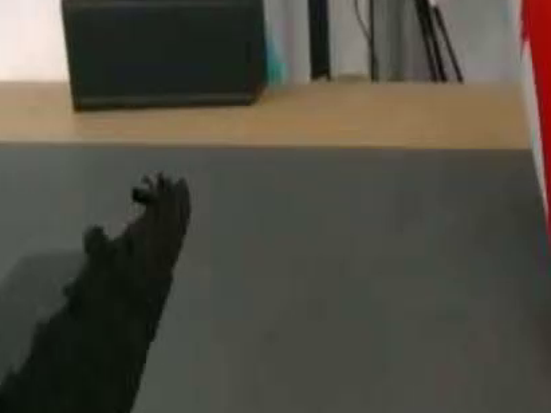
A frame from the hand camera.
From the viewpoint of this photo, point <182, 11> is 74.3 centimetres away.
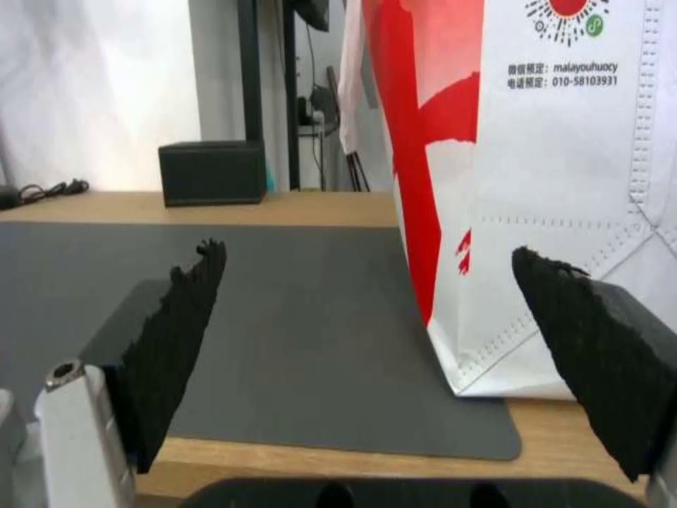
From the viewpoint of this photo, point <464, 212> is 21.7 centimetres away.
